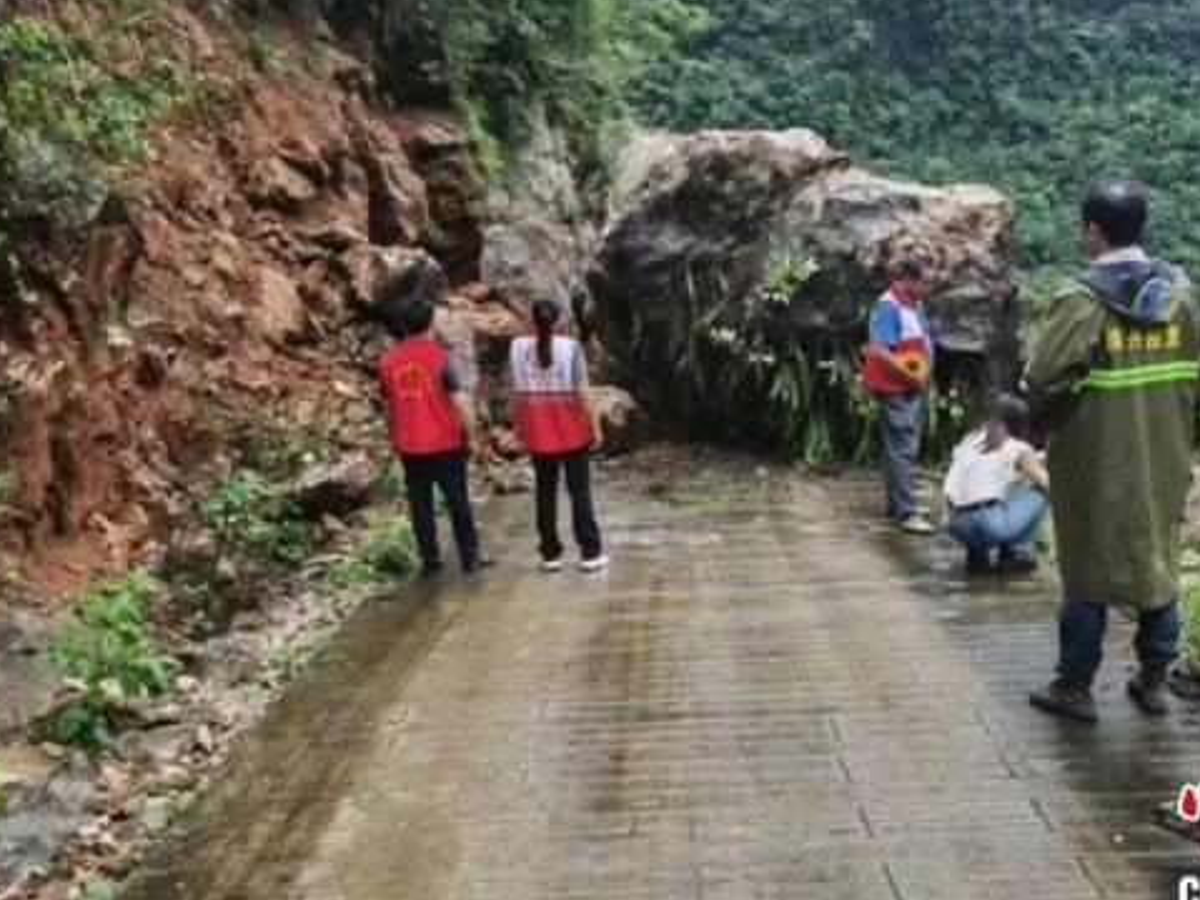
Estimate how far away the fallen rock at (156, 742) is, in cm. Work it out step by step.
Edges: (118, 751), (195, 739)
True size ~ 28.8 cm
Size in pixels = sqrt((195 - 118)**2 + (751 - 739)**2) = 78 px
Focal length ~ 1230 px
Distance from the camera = focal length * true size / size in pixels = 1230 * 28.8 / 78 = 454.2 cm
